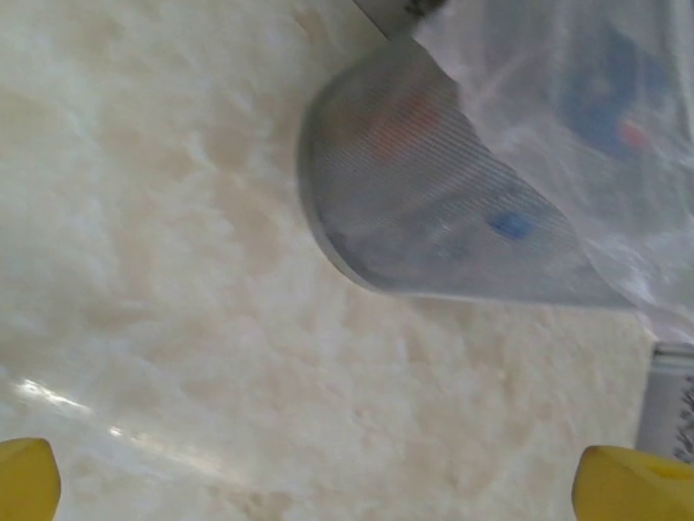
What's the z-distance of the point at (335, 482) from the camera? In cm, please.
Approx. 43.3 cm.
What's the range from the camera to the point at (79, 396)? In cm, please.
Approx. 31.0 cm.
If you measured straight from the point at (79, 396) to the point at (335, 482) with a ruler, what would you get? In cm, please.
Approx. 22.5 cm.
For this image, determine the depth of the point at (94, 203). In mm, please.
Approx. 325 mm.
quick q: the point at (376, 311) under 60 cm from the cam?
Yes.
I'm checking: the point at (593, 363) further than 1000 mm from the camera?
No.
